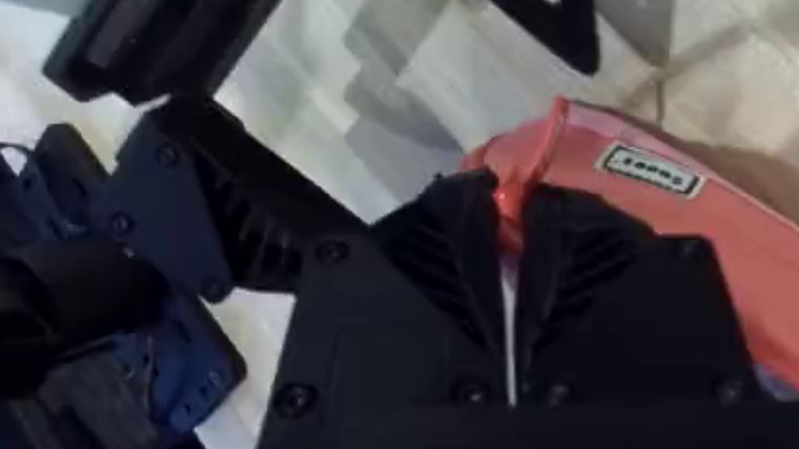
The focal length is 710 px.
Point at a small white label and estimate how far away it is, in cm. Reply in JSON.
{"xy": [625, 161], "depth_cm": 25.3}
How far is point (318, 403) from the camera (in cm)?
10.9
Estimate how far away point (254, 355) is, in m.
0.41
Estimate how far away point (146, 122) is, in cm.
22.0
